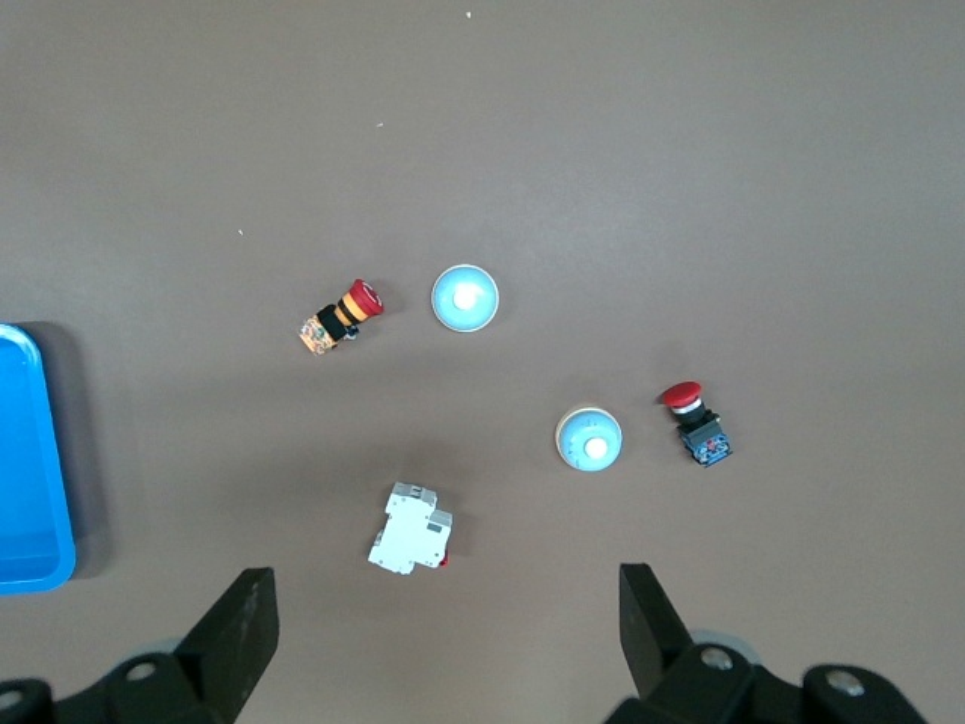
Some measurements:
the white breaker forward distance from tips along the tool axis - 38 cm
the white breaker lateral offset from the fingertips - Left: 5 cm
